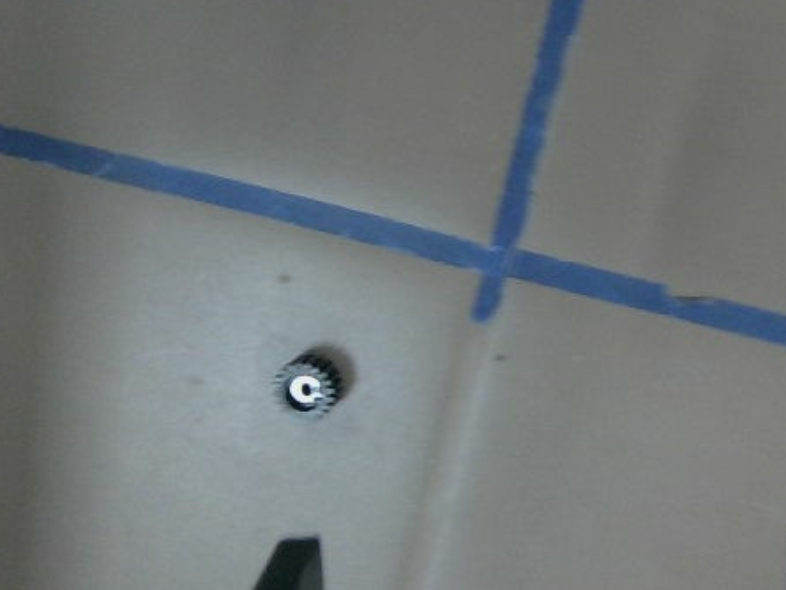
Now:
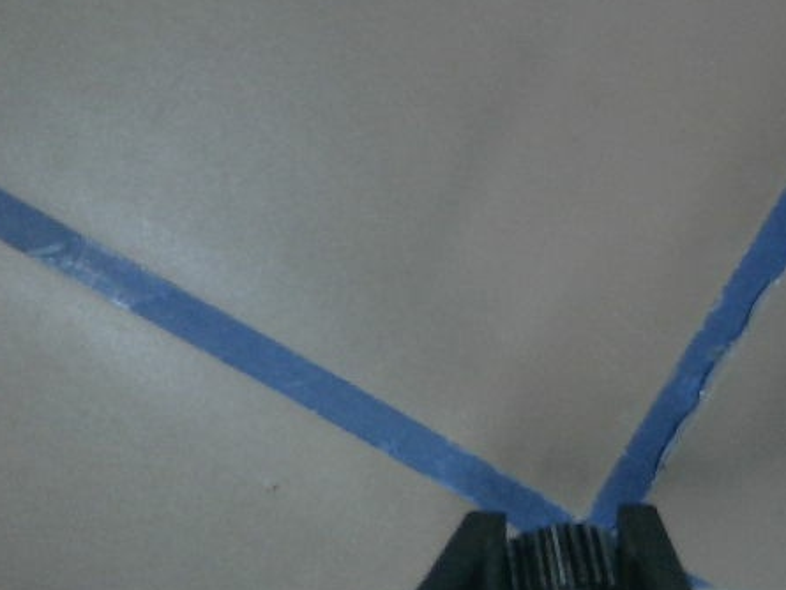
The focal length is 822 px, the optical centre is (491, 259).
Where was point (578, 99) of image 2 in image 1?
out of view
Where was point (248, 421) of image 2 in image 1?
[255, 242]
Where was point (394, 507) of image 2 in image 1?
[364, 273]
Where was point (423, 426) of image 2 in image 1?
[364, 213]
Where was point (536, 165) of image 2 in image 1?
[378, 11]
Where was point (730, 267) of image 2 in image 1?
[534, 38]
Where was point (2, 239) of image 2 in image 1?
[75, 171]
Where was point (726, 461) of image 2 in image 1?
[576, 177]
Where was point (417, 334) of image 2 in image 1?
[340, 153]
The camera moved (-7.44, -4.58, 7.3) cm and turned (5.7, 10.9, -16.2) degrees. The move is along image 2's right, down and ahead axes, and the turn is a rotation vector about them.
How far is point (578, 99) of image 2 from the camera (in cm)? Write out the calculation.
In image 1: out of view, so can't triangulate
Depth ≈ 18.4 cm
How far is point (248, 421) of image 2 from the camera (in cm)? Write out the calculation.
In image 1: (255, 242)
Lens distortion: small
Without the rotation = (255, 242) rotated by (-5.7, -10.9, 16.2) degrees = (80, 231)
Parallax in y = 231 − 421 = -190 px
Pixels from centre = 231 − 259 = -28 px
Depth = (focal length × move down − pixels from centre × move ahead) / parallax = (822 × (-4.58) − (-28) × 7.3) / (-190) = (-3764.76 − (-204.4)) / (-190) = -3560.36 / (-190) = 18.7 cm
